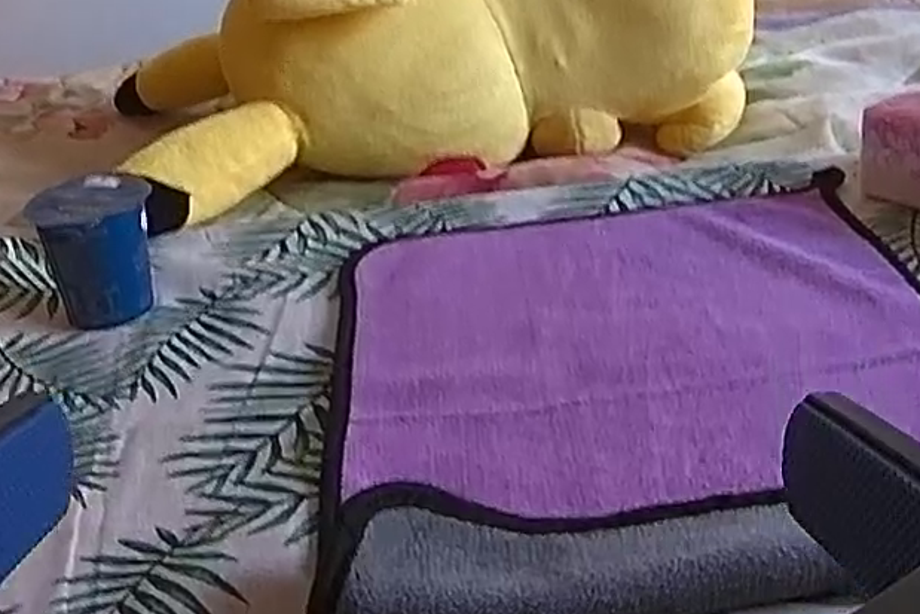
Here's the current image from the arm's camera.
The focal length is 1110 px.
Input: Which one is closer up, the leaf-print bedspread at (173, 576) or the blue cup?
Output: leaf-print bedspread
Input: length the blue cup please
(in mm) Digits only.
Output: 78
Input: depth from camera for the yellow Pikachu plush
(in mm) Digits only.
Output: 714
